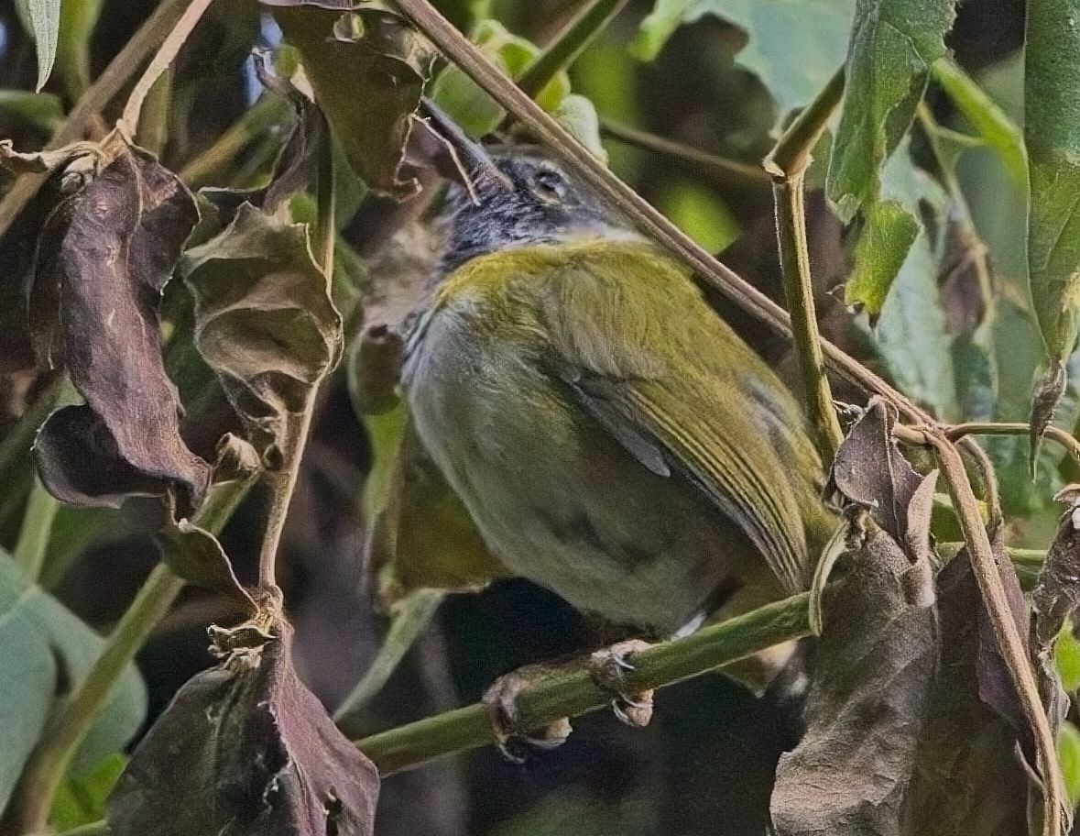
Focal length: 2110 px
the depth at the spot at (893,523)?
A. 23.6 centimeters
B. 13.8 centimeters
A. 23.6 centimeters

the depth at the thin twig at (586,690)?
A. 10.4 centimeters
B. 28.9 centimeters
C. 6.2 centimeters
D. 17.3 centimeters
B. 28.9 centimeters

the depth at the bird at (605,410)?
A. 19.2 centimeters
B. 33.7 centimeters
B. 33.7 centimeters

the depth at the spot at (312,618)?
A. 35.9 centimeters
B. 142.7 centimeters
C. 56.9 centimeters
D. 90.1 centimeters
A. 35.9 centimeters

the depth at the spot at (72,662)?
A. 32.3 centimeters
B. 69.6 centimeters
A. 32.3 centimeters

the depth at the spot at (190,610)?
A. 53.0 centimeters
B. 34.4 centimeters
B. 34.4 centimeters

